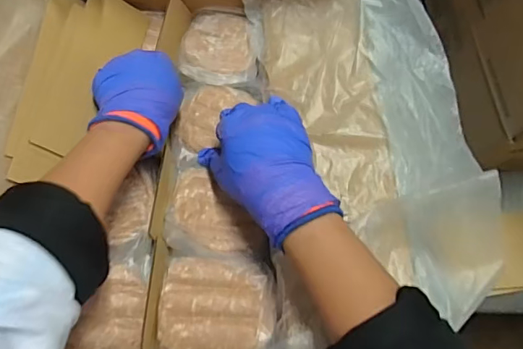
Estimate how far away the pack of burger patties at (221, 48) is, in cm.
53.8
